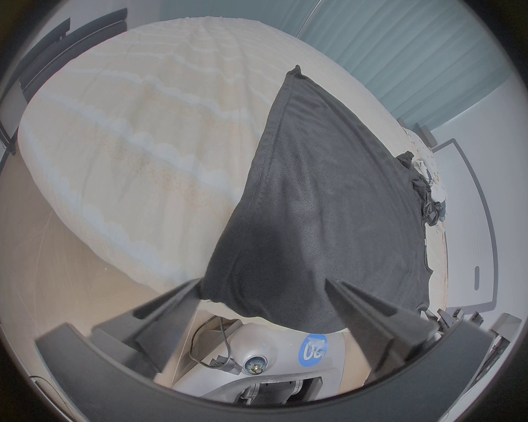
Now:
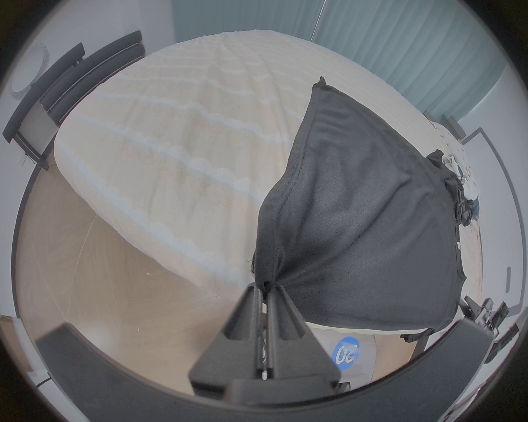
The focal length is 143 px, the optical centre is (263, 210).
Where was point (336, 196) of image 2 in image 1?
[295, 181]
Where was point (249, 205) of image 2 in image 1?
[190, 186]
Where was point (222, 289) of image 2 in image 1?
[158, 286]
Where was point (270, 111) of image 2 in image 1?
[232, 89]
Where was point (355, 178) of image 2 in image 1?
[319, 165]
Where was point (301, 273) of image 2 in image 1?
[252, 269]
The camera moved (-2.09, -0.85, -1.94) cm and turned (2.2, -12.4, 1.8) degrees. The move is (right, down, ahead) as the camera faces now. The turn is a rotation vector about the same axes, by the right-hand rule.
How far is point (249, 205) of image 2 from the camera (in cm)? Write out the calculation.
Match in image 1: (190, 186)
Lens distortion: too large to triangulate
Estimated depth ~ 13.3 cm
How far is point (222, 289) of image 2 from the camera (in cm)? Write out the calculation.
Match in image 1: (158, 286)
Lens distortion: too large to triangulate
Estimated depth ~ 12.0 cm
